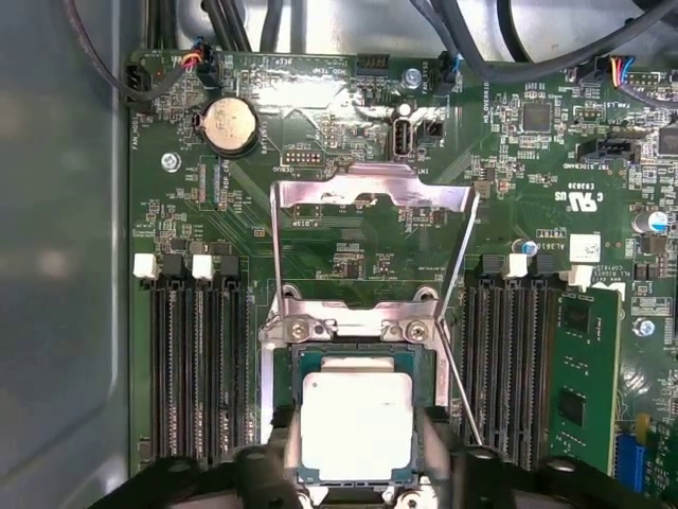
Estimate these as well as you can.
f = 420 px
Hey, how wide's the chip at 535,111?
1.1 cm.
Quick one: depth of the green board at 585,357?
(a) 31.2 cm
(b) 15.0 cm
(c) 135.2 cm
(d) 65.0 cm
b
